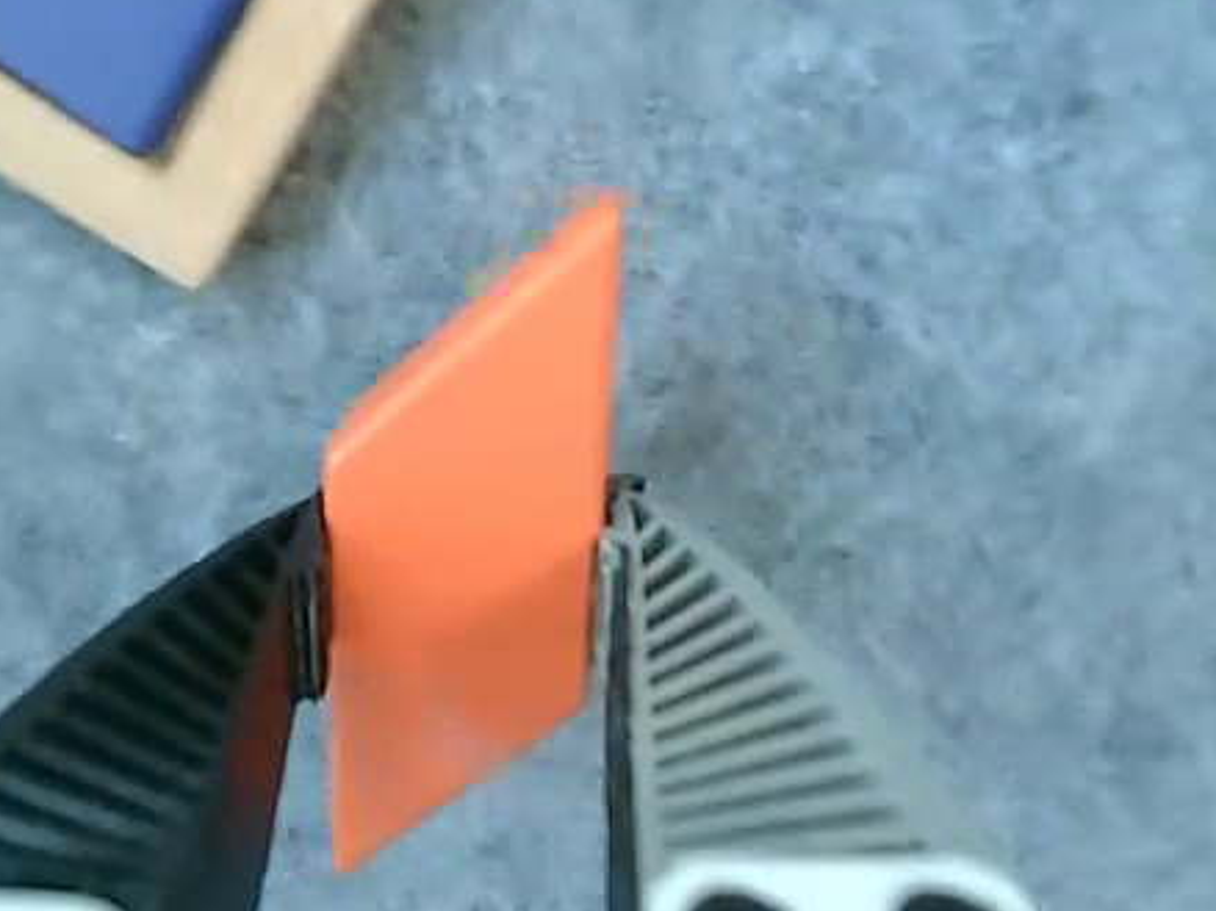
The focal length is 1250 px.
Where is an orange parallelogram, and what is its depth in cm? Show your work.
Pixel: (466, 472)
Endpoints: (328, 523), (596, 538)
Apparent size = sqrt((596 - 328)^2 + (538 - 523)^2) = 268 px
Physical size: about 2.7 cm
Distance = focal length * physical size / apparent size = 1250 * 2.7 / 268 = 12.6 cm
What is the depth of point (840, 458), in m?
0.139
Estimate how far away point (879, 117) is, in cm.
12.5
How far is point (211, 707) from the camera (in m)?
0.098
